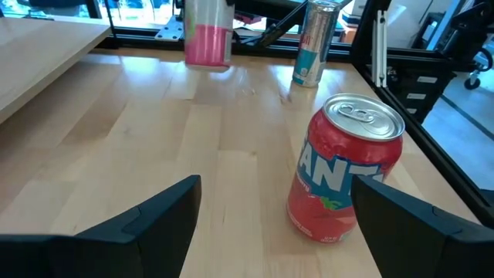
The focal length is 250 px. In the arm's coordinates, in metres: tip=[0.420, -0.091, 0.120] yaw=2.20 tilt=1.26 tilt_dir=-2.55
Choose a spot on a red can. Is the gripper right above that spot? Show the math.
Red can: at (344, 174)
Going straight down, the gripper lands: below the image
Gap right in the image ≈ 0.056 m
Gap up in the image ≈ 0.042 m
Image right, in the arm's axes = (cos(yaw), sin(yaw)) = (cos(2.20), sin(2.20)) = (-0.589, 0.808)
Image up, in the arm's axes = (-sin(yaw), cos(yaw)) = (-0.808, -0.589)
Move = gap right · image right + gap up · image up = 0.056 · (-0.589, 0.808) + 0.042 · (-0.808, -0.589) = (-0.067, 0.021) m
Target = tip + move = (0.420, -0.091) + (-0.067, 0.021) = (0.353, -0.070) m
Distance to move = √((-0.067)² + 0.021²) = 0.070 m
Lined up (within 0.02 m)? 0.070 ≥ 0.02, so no
